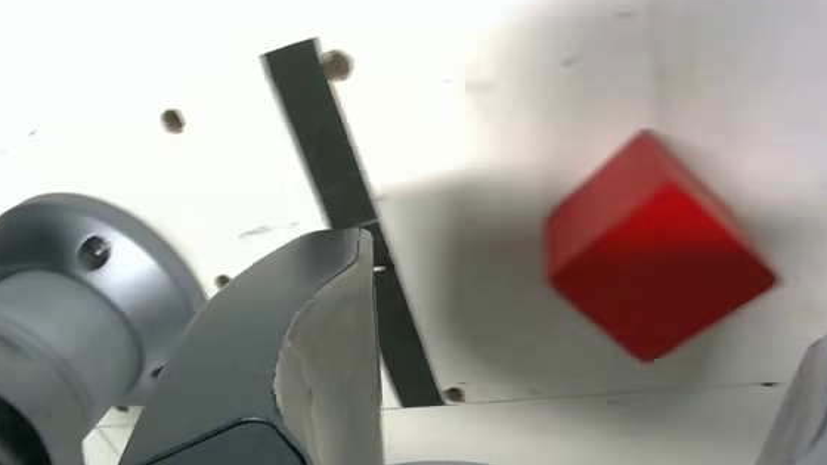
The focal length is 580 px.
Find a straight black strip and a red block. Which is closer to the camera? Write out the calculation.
Straight black strip: at (293, 67), depth ~ 18.0 cm
Red block: at (652, 254), depth ~ 14.3 cm
Comparison: 14.3 < 18.0
Closer: red block
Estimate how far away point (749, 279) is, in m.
0.140
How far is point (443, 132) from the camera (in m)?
0.180
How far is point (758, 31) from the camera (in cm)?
14.7
